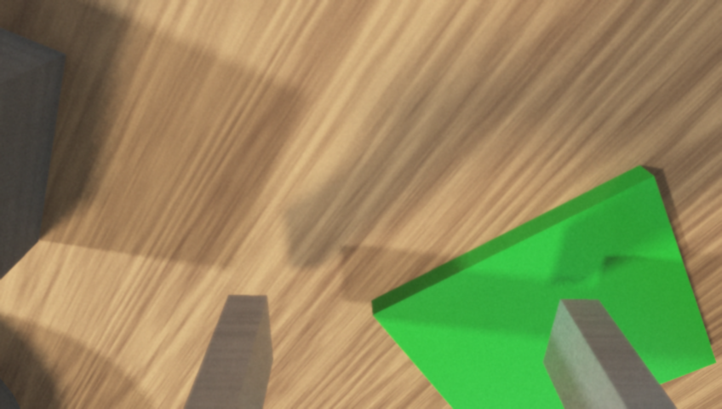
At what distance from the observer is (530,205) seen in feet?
0.391

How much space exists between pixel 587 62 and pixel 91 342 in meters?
0.154

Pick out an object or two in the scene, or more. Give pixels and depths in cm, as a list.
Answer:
- tile (519,287): 12.5 cm

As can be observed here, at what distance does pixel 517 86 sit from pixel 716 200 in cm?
6.6

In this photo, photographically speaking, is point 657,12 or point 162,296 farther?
point 162,296

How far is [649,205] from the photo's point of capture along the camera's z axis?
11.3cm

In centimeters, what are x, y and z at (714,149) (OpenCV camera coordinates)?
(8.7, -1.4, 11.3)

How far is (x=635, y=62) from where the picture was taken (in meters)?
0.101

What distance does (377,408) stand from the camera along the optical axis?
0.159m

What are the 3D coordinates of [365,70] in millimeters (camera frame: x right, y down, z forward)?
(1, -29, 100)

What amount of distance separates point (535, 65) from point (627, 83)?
0.073 ft

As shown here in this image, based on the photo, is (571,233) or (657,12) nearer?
(657,12)

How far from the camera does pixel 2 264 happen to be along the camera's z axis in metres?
0.103

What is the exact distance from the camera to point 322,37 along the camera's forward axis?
0.096 meters

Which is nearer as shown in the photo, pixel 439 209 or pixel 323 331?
pixel 439 209

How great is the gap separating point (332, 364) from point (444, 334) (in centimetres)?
3.9

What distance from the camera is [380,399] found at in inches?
6.15

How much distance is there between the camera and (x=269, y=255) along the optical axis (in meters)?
0.124
